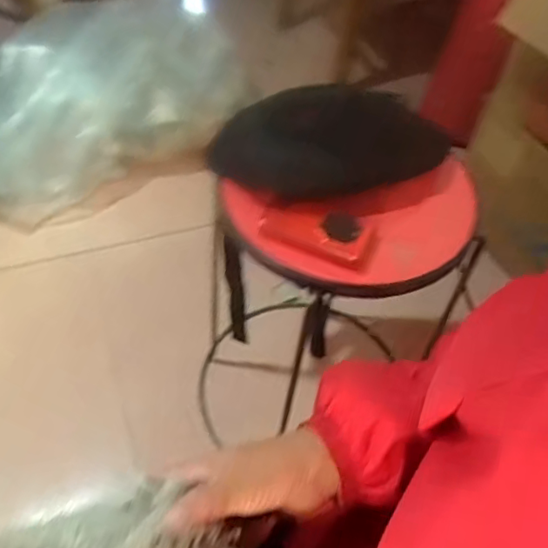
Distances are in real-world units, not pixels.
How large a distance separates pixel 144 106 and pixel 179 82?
95 mm

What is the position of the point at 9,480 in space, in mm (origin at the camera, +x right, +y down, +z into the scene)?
(-470, 367, 1027)

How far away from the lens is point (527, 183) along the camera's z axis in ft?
3.669

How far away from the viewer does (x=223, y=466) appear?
1.293 ft

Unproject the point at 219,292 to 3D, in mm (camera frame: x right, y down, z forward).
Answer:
(-87, 30, 921)

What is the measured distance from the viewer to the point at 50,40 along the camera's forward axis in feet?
4.106

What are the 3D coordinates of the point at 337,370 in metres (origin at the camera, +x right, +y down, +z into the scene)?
(0.050, 0.076, 0.455)

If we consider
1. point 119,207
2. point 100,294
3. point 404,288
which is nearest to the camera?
point 404,288

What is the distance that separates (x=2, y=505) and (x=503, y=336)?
1.016 metres

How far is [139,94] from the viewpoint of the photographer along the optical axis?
4.253 feet

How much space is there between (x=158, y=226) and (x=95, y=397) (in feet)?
1.280

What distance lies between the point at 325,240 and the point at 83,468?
741mm

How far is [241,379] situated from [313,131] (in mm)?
552

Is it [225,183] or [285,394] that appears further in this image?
[285,394]

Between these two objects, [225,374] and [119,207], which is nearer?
[225,374]

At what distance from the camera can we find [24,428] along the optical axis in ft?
3.406

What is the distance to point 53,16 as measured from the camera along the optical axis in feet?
4.104

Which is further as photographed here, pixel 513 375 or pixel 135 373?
pixel 135 373

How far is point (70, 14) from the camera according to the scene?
1.252 m

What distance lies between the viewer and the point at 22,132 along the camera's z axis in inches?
47.22

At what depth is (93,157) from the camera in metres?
1.307

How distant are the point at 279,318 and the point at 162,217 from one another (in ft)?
1.351

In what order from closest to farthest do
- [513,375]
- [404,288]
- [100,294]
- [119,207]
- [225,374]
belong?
[513,375] < [404,288] < [225,374] < [100,294] < [119,207]
